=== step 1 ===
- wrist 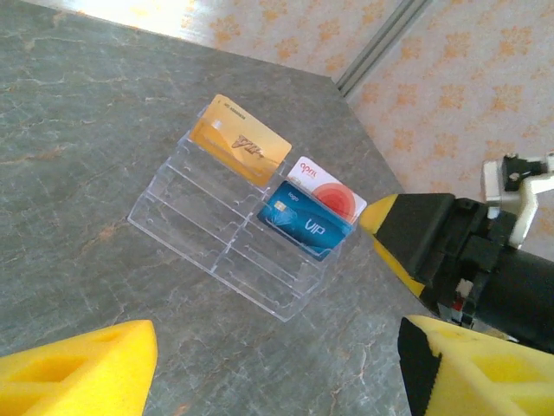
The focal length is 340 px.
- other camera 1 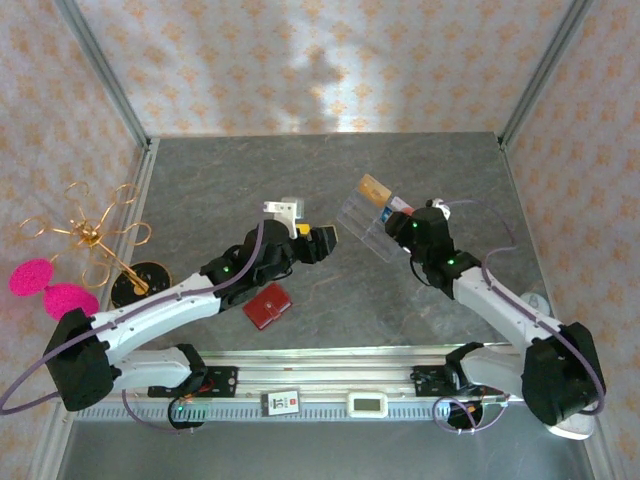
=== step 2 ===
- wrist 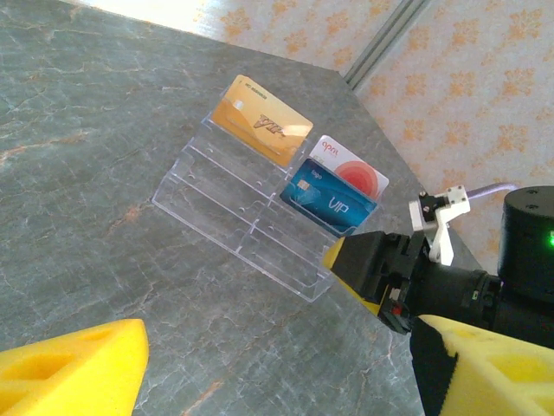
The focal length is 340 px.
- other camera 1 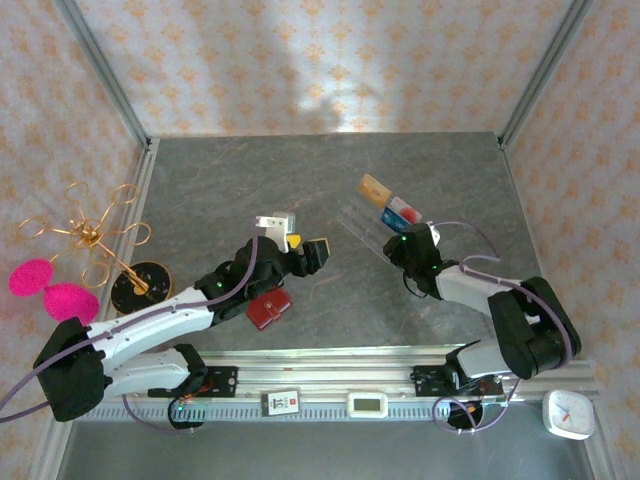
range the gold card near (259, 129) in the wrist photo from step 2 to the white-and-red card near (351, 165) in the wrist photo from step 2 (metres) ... 0.104
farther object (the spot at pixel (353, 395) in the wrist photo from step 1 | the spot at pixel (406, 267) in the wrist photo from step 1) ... spot at pixel (353, 395) in the wrist photo from step 1
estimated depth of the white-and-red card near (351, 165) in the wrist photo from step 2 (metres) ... 0.363
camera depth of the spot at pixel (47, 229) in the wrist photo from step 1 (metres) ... 0.293
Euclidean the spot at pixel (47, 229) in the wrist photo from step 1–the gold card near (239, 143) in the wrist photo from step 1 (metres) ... 0.191
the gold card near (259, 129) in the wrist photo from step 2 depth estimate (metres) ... 0.350
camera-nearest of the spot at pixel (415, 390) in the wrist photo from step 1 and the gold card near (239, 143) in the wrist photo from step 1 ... spot at pixel (415, 390) in the wrist photo from step 1
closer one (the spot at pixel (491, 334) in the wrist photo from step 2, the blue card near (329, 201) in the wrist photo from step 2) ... spot at pixel (491, 334) in the wrist photo from step 2
